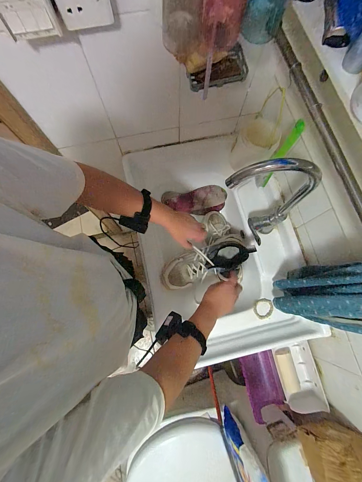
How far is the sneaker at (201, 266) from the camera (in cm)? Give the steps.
Edges: (161, 276), (249, 253)
Actual span across the view: about 27.7 cm
Apparent span = sqrt((249 - 161)^2 + (276 - 253)^2) = 91 px
Focal length: about 220 px
Depth = focal length * actual span / apparent span = 220 * 27.7 / 91 = 67.0 cm
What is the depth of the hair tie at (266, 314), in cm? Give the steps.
Edges: (263, 298), (263, 319)
Actual span across the view: about 6.6 cm
Apparent span = 319 - 298 = 21 px
Depth = focal length * actual span / apparent span = 220 * 6.6 / 21 = 69.1 cm
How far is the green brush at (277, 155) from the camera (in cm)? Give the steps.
Edges: (304, 121), (257, 186)
Actual span across the view: about 19.7 cm
Apparent span = sqrt((304 - 257)^2 + (186 - 121)^2) = 80 px
Depth = focal length * actual span / apparent span = 220 * 19.7 / 80 = 54.2 cm
